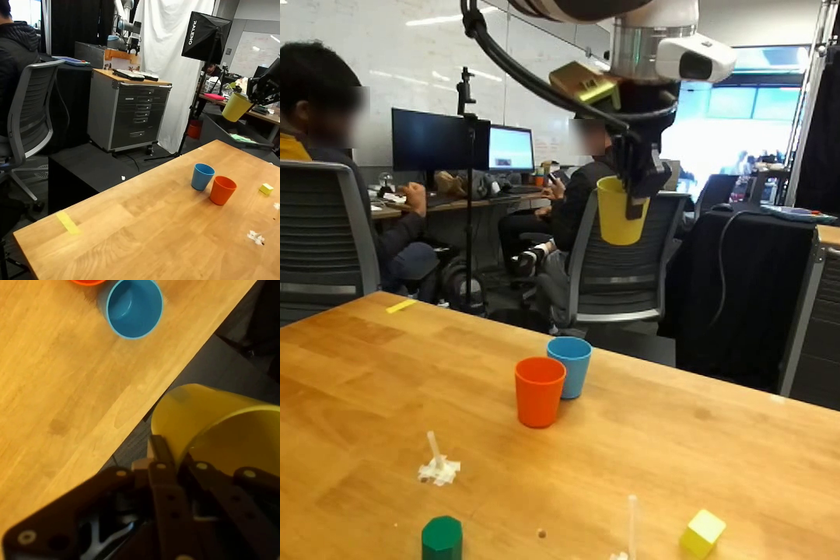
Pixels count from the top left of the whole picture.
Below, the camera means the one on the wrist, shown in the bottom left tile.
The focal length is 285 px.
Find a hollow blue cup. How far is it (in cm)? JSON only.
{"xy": [136, 308], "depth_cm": 42.3}
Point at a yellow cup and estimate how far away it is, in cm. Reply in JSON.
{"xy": [204, 404], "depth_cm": 15.5}
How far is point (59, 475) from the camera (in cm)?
55.9
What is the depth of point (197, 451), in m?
0.219
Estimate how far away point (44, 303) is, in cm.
40.4
